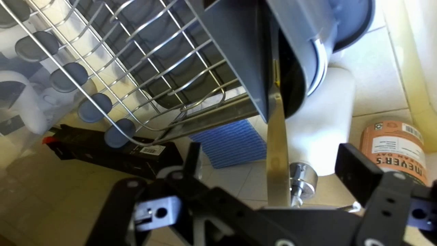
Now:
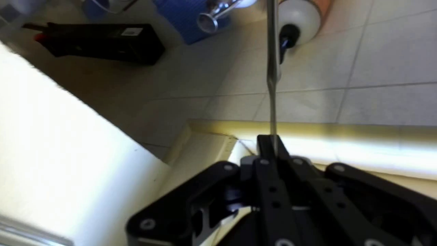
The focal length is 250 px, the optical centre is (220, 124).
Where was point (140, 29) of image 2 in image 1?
[163, 148]
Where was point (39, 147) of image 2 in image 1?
out of view
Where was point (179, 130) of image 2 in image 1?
out of view
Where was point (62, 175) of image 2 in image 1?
out of view
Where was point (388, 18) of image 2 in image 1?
out of view
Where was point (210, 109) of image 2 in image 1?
out of view
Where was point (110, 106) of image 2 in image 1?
hidden
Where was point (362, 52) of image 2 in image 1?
out of view
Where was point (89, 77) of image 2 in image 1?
[93, 178]
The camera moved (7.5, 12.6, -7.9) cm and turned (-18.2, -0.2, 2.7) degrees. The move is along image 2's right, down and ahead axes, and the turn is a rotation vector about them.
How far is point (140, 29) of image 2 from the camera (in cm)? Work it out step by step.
In image 1: (163, 148)
Lens distortion: small
Without the rotation = (163, 148) rotated by (18.2, 0.2, -2.7) degrees = (162, 70)
Shift in y = 70 - 29 = 41 px
Pixels from centre = 70 - 124 = -54 px
Depth = (focal length * move down - pixels from centre * move ahead) / shift = (250 * 12.6 - (-54) * (-7.9)) / 41 = (3150 - 426.6) / 41 = 2723.4 / 41 = 66.4 cm
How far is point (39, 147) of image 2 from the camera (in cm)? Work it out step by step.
In image 1: out of view, so can't triangulate
Depth ~ 27.0 cm
